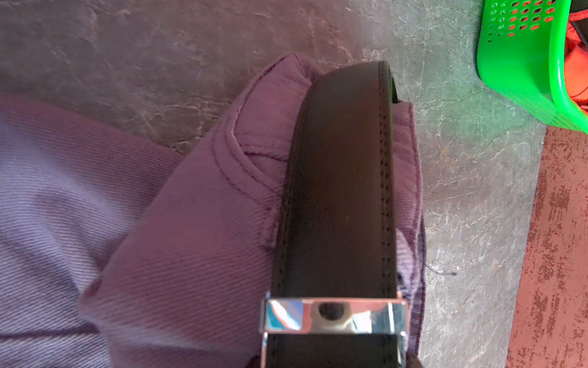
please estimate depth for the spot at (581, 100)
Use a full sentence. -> Measured from the camera, the spot at (581, 100) is 371 millimetres away.
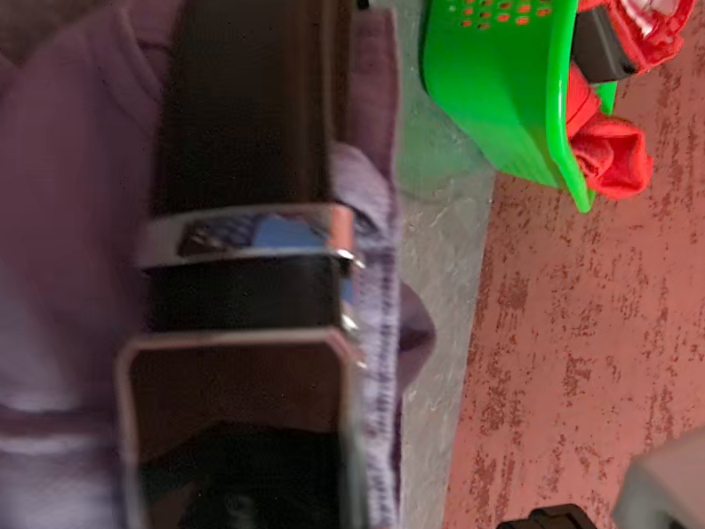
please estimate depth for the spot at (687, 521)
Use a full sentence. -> Measured from the camera, the spot at (687, 521) is 123 millimetres away.
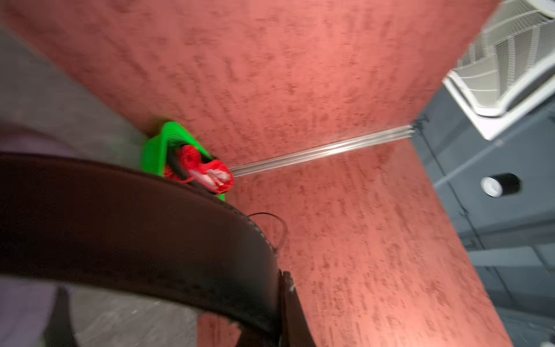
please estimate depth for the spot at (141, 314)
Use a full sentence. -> Measured from the camera, the spot at (141, 314) is 467 millimetres away.
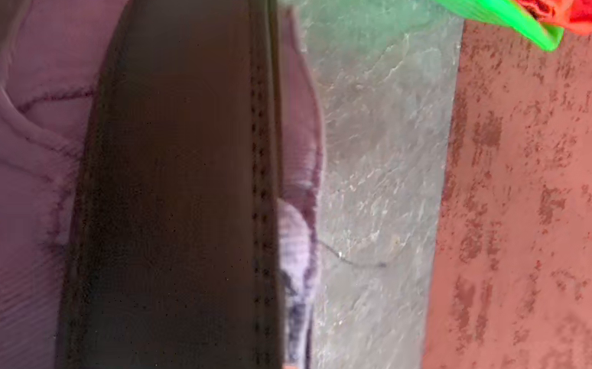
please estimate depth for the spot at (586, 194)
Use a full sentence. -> Measured from the camera, the spot at (586, 194) is 688 millimetres away.
